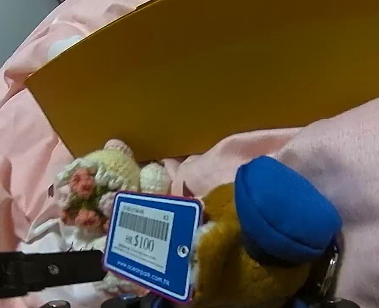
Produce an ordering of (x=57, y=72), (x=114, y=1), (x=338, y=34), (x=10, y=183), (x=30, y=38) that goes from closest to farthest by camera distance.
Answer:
1. (x=338, y=34)
2. (x=57, y=72)
3. (x=10, y=183)
4. (x=114, y=1)
5. (x=30, y=38)

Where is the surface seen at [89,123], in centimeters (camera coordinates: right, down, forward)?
(-8.6, -2.8, 26.7)

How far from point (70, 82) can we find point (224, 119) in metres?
0.13

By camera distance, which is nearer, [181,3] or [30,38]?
[181,3]

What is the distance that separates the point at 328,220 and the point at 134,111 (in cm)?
18.1

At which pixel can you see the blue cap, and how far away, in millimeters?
(283, 213), 86 millimeters

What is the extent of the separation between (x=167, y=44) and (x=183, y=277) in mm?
147

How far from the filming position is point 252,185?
0.294ft

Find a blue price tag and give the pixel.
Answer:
[153, 247]

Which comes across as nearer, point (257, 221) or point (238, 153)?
point (257, 221)

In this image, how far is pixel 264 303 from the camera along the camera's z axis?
0.09 metres

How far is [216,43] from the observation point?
18.1 cm

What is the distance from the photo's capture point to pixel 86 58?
223mm

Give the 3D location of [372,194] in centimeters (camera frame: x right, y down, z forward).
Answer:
(6.5, 1.3, 10.0)

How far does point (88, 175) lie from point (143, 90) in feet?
0.23

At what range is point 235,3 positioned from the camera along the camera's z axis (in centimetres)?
16.1

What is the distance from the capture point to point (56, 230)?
0.897ft

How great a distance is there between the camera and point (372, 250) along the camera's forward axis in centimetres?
9.5

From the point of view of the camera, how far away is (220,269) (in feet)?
0.29
